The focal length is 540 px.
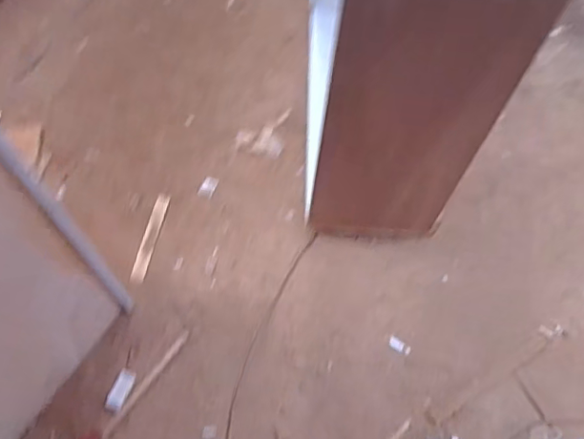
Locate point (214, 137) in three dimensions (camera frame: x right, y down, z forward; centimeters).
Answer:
(-27.3, -28.6, 188.7)

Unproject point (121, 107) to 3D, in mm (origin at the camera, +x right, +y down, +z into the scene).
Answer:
(-620, -408, 1957)

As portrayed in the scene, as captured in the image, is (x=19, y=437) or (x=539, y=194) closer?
(x=19, y=437)

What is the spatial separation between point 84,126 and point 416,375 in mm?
1406

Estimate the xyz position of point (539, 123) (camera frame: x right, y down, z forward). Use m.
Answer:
(0.876, -0.339, 1.902)

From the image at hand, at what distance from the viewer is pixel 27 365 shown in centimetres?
134.4

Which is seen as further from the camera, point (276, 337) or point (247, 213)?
point (247, 213)

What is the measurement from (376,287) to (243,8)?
1.35 meters

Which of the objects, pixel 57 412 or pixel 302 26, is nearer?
pixel 57 412

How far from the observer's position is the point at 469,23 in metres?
0.93

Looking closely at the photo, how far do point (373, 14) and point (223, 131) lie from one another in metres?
1.04

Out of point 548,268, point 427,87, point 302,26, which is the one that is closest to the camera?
point 427,87

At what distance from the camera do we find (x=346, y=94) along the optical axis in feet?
3.76

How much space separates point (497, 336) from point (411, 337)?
0.25 meters

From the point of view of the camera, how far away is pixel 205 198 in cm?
178.2

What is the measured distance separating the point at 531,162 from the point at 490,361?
0.69m

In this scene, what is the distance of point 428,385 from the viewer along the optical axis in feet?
4.86

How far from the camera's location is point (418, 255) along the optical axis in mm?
1680

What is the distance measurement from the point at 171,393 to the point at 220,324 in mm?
228

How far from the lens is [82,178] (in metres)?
1.80

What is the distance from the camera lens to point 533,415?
141.1cm

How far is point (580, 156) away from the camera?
1809 mm

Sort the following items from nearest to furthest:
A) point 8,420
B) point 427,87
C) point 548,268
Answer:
point 427,87 → point 8,420 → point 548,268
